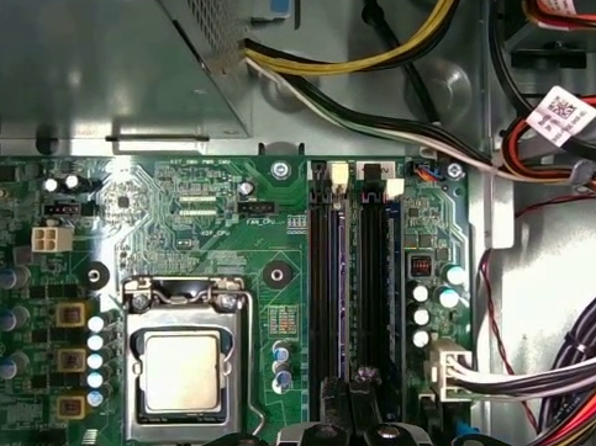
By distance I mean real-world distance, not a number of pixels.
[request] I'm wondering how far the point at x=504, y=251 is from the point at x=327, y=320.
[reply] 3.4 inches
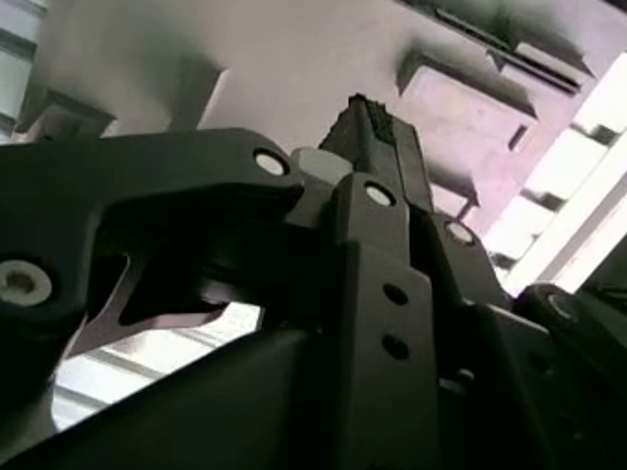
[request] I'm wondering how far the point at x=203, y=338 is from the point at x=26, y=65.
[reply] 6.8 inches
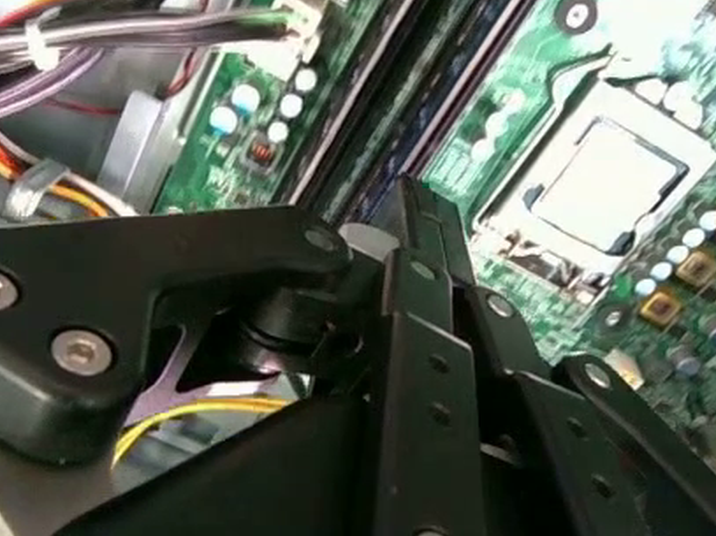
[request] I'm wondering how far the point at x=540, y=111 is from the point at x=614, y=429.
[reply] 4.7 inches
